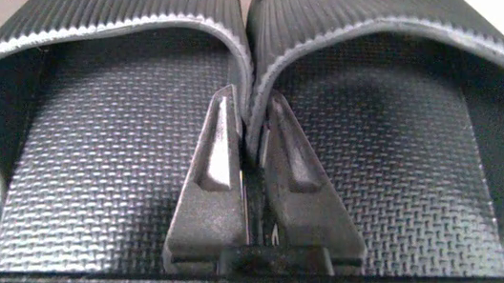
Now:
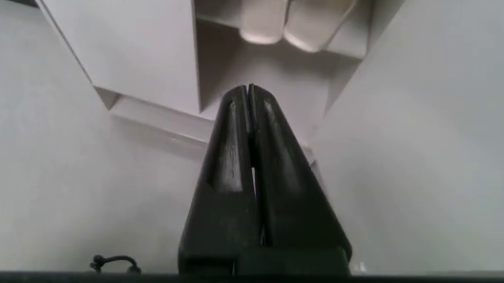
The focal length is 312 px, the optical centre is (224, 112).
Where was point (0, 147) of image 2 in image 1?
out of view
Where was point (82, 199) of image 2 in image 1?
out of view
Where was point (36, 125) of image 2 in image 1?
out of view
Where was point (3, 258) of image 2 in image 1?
out of view
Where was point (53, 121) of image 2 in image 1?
out of view
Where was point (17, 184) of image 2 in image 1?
out of view
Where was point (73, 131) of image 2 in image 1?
out of view
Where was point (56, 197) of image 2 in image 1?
out of view
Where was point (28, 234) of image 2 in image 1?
out of view
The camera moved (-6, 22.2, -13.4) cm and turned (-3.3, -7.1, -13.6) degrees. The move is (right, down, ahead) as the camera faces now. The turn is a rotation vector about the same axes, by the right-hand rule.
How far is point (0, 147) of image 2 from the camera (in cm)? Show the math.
Same point in image 1: out of view, so can't triangulate
Depth by eye ≈ 81.4 cm
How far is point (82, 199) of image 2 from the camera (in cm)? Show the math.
Same point in image 1: out of view, so can't triangulate
Depth by eye ≈ 75.5 cm
